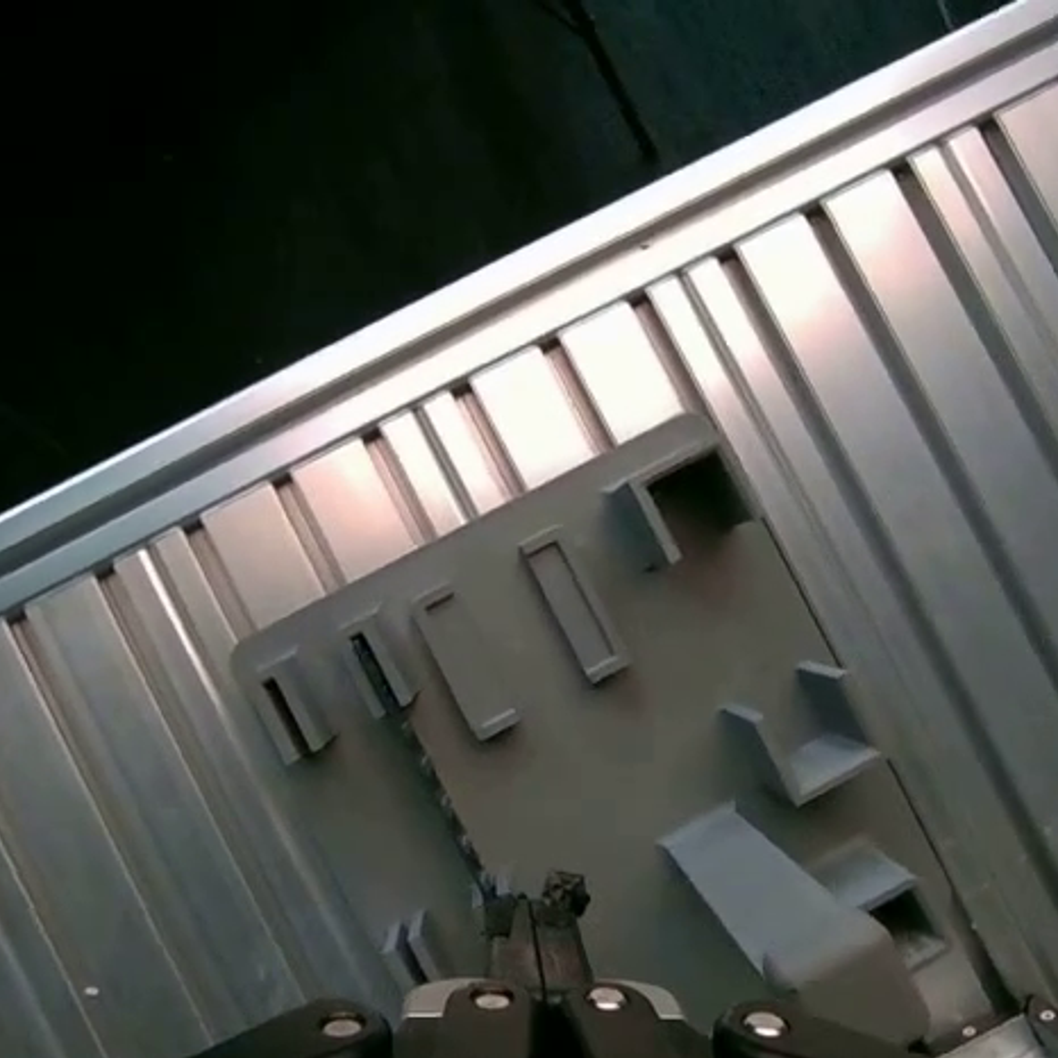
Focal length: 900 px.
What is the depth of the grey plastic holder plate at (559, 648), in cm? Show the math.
Physical size ≈ 19.0 cm
Edges: (387, 942), (855, 701)
Apparent size = sqrt((855 - 387)^2 + (942 - 701)^2) = 526 px
Depth = focal length * physical size / apparent size = 900 * 19.0 / 526 = 32.5 cm
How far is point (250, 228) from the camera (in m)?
1.197
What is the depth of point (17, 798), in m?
0.353
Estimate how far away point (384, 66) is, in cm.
120.9
